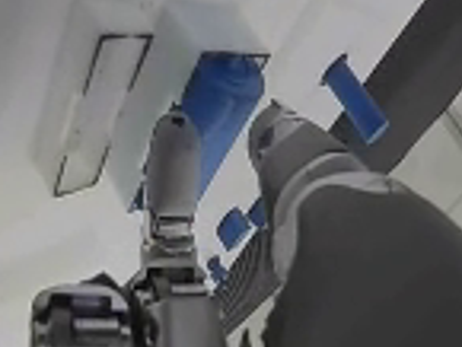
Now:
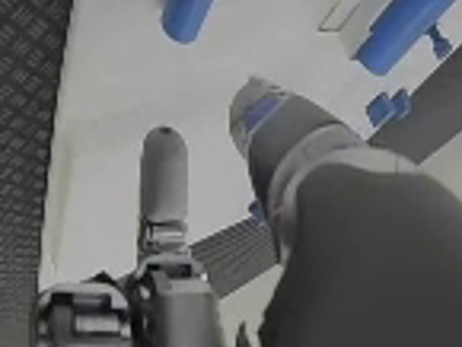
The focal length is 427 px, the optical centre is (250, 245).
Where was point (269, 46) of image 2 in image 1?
[5, 224]
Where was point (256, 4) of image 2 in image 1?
out of view
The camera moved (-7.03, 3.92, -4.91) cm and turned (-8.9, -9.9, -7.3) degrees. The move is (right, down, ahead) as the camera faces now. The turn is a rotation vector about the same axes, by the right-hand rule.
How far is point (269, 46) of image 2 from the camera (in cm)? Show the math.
Match in image 1: (5, 224)
Lens distortion: too large to triangulate
Depth by eye: about 19.9 cm
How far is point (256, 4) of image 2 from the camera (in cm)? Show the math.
Match in image 1: out of view, so can't triangulate
Depth by eye: about 16.7 cm
